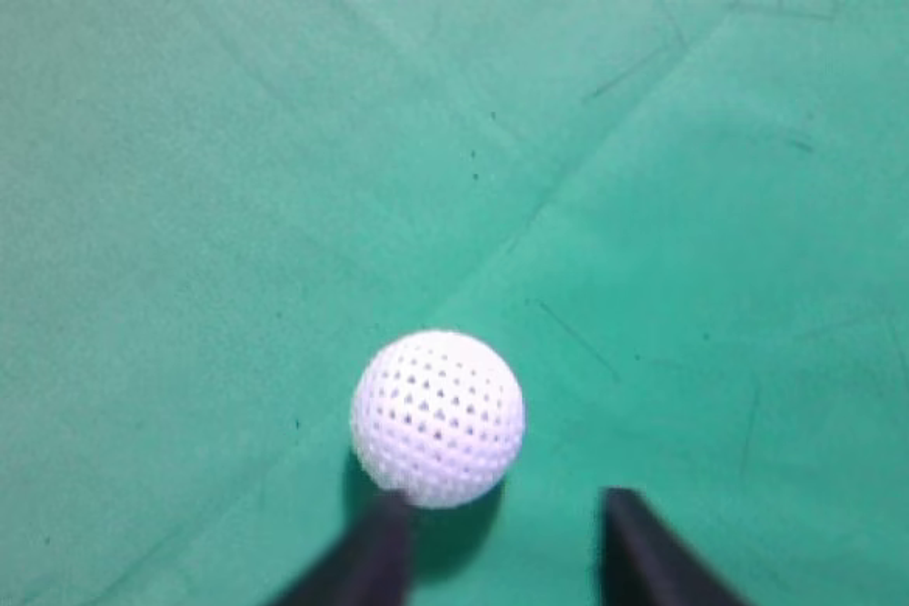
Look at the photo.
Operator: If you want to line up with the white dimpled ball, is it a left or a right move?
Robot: left
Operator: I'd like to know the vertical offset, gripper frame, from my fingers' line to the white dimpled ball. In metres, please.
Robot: 0.007 up
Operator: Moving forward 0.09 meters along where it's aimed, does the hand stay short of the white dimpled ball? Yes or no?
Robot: No.
